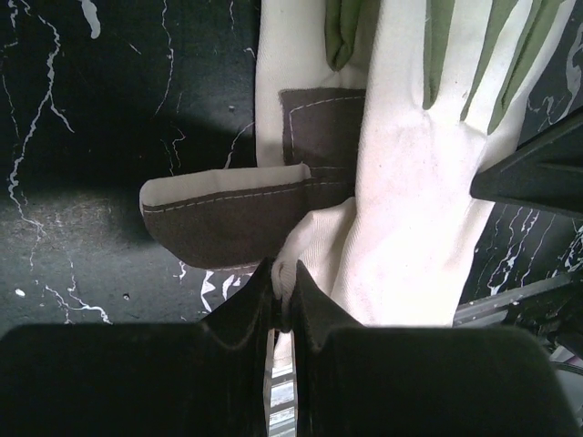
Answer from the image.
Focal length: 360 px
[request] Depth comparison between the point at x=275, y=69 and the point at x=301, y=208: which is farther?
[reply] the point at x=301, y=208
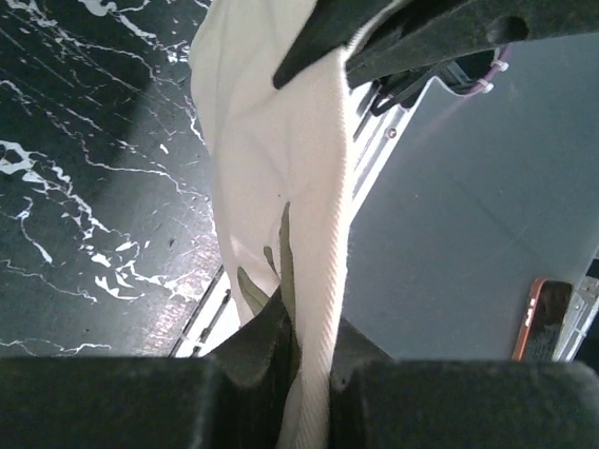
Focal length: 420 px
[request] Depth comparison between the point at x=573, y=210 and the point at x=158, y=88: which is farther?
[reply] the point at x=573, y=210
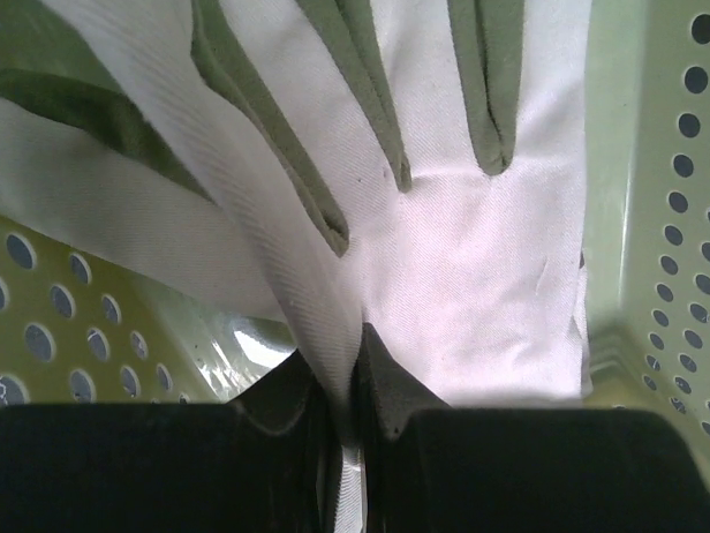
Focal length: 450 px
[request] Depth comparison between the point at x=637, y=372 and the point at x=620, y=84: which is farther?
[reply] the point at x=637, y=372
